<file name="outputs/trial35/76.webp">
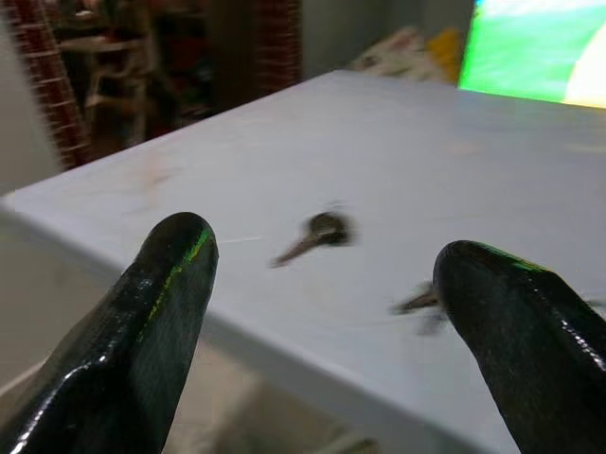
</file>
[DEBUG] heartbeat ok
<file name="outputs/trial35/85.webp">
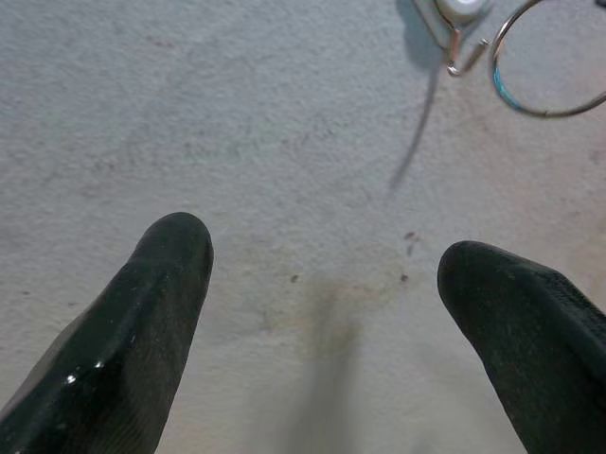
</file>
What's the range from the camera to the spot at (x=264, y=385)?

8.2 inches

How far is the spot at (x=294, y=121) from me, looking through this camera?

6.1 inches

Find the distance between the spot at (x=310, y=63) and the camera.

5.8 inches

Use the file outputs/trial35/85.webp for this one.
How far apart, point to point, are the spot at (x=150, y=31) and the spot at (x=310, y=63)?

2.2 inches

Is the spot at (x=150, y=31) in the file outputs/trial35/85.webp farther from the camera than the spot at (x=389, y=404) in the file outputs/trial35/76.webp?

no

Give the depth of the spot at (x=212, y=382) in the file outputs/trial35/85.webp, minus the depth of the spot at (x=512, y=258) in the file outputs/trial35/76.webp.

4.4 inches

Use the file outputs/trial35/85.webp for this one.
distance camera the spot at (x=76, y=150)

5.3 inches

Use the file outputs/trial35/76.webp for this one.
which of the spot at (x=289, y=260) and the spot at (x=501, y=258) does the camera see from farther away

the spot at (x=289, y=260)

